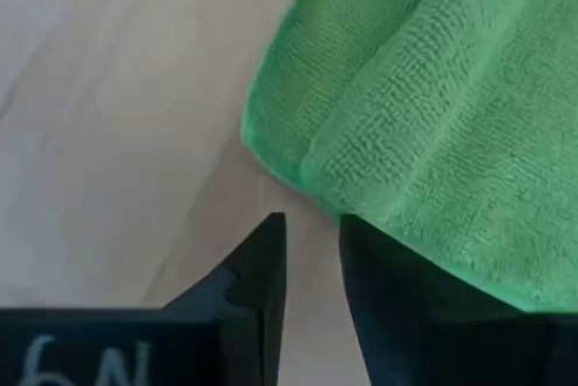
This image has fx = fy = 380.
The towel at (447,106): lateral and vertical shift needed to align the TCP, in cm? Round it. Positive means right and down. [5, -3]
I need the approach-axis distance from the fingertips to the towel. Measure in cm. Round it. 2
